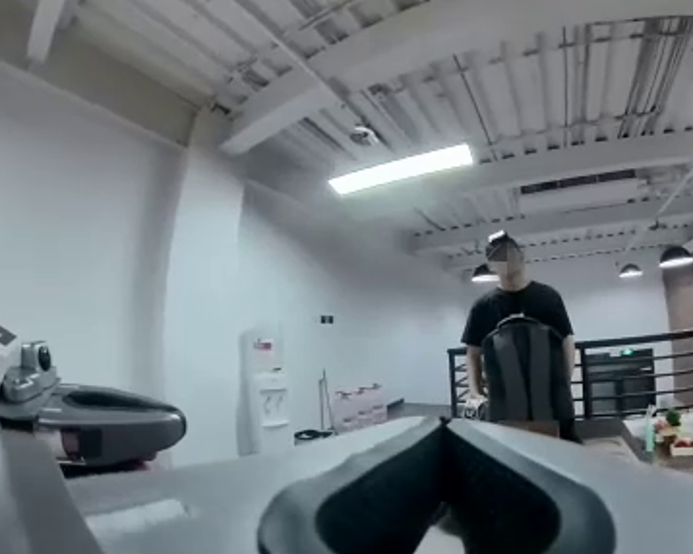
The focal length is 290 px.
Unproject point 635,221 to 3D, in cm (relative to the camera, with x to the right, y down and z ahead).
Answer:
(401.6, -84.8, 277.7)

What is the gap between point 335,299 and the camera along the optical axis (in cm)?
359.6

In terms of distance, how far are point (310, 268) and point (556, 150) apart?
290.2cm

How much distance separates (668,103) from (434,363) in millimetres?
5147

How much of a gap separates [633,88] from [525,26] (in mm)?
1359

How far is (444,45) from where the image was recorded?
123.3 cm

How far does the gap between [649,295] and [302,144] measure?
5662 millimetres

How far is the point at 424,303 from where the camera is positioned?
16.994ft

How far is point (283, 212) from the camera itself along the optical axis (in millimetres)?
3152

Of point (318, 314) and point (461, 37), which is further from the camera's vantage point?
point (318, 314)

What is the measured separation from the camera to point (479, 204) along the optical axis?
369.0 cm

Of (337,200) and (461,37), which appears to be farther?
(337,200)

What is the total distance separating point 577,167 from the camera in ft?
6.886

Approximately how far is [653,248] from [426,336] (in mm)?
4475

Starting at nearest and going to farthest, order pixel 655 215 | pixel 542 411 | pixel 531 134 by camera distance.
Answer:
pixel 542 411, pixel 531 134, pixel 655 215

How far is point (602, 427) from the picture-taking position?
669mm

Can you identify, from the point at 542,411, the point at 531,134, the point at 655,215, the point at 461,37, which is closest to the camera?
the point at 542,411

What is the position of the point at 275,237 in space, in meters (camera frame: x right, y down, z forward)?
(-0.719, -0.395, 3.059)

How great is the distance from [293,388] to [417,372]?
2494mm

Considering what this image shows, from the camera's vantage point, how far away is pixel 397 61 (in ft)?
4.575

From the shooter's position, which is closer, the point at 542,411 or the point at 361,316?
the point at 542,411

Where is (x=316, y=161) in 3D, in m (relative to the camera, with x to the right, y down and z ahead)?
(-0.356, -1.211, 3.101)

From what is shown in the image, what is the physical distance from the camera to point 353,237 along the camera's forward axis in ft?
12.940
